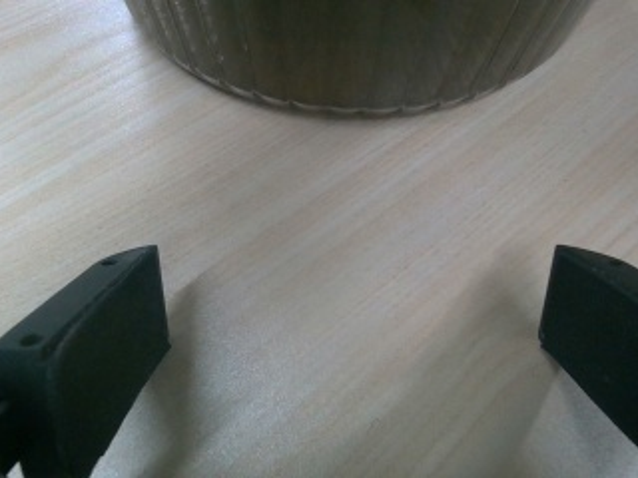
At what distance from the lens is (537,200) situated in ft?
0.390

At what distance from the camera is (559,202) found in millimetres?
119

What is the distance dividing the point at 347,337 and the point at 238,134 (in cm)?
6.8

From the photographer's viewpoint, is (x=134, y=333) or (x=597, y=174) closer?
(x=134, y=333)

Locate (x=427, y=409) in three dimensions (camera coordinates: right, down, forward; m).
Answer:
(0.023, 0.037, 0.093)

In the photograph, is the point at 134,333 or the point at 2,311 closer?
the point at 134,333

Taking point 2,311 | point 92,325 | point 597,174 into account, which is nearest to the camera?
point 92,325

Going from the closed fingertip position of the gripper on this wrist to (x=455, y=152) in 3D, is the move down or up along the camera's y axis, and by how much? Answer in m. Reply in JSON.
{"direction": "up", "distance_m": 0.033}

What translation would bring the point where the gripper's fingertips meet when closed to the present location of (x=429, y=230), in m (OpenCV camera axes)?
(0.021, -0.010, 0.000)

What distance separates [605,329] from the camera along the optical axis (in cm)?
7.3

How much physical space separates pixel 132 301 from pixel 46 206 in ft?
0.199

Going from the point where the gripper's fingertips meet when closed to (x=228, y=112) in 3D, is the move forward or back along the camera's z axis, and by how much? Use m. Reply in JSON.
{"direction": "forward", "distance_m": 0.018}

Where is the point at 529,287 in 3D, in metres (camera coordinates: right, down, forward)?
(0.052, 0.012, 0.107)

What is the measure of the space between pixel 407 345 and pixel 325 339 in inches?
0.74

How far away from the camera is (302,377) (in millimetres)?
96

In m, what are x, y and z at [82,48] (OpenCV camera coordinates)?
(-0.080, -0.065, 0.144)

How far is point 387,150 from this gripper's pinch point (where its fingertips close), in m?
0.038

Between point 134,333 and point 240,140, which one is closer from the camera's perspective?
point 134,333

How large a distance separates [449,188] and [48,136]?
0.117m

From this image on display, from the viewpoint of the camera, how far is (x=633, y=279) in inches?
2.82

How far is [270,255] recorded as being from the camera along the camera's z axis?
11.0 cm

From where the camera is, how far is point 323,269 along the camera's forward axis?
10.8 cm

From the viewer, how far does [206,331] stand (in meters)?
0.100

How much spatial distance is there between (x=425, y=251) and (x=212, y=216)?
0.057 m

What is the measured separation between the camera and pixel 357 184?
120mm

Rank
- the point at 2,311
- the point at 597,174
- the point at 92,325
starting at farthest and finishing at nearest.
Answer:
1. the point at 597,174
2. the point at 2,311
3. the point at 92,325

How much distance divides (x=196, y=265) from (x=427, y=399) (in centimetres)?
6.3
